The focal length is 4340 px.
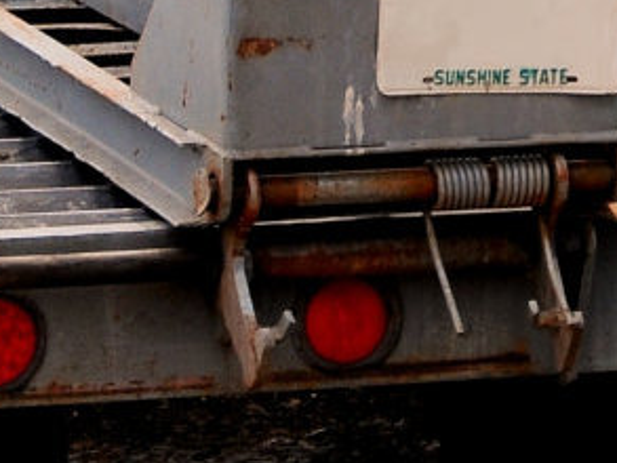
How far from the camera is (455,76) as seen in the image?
4.86 meters

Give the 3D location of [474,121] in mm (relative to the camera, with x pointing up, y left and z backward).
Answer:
(124, -187, -4889)

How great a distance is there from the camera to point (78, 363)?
495 cm

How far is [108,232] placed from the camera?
4.90m

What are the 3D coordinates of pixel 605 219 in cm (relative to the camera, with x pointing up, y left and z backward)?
(1, -35, -509)

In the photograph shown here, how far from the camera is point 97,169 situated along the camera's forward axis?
508 cm

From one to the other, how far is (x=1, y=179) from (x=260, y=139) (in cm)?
44

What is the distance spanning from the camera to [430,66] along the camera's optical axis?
4.85m

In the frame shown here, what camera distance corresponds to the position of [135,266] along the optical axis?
16.1 ft

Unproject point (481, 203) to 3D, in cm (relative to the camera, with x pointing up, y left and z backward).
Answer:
(3, -20, -492)

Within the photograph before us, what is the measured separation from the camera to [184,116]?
194 inches

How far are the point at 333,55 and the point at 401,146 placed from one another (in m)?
0.14

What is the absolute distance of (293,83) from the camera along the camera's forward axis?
4.79m

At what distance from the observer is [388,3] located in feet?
15.8

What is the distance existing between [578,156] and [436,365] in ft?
1.08
